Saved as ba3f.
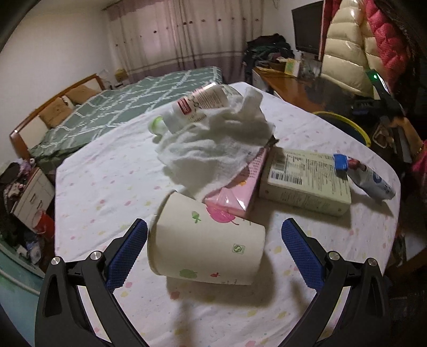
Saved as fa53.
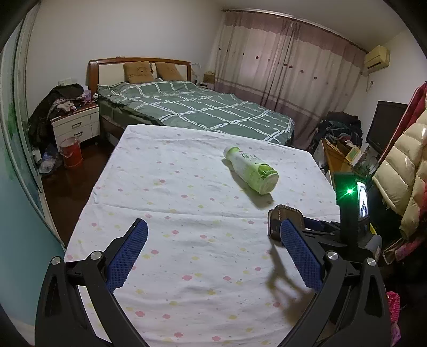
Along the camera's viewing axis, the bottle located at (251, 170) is 32.6 cm out.
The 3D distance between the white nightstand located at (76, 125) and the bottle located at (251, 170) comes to 182.8 cm.
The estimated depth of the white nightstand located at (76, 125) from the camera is 122.8 cm.
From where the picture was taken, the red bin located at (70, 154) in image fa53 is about 114.6 cm away.
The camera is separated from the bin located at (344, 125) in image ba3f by 43.9 cm.
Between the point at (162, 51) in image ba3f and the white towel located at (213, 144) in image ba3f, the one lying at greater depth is the point at (162, 51) in image ba3f.
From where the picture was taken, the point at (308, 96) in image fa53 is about 233.5 cm away.
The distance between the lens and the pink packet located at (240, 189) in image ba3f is 14.8 cm.
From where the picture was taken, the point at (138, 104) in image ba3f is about 114.0 cm away.
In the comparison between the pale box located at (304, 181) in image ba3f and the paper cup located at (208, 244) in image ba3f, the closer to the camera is the paper cup.
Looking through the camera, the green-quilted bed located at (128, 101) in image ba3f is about 128.0 cm away.
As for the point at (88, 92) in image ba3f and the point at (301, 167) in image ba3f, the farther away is the point at (88, 92) in image ba3f.
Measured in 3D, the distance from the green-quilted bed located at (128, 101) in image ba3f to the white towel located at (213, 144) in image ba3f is 151.3 cm.
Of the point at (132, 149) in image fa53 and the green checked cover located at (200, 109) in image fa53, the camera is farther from the green checked cover located at (200, 109) in image fa53.
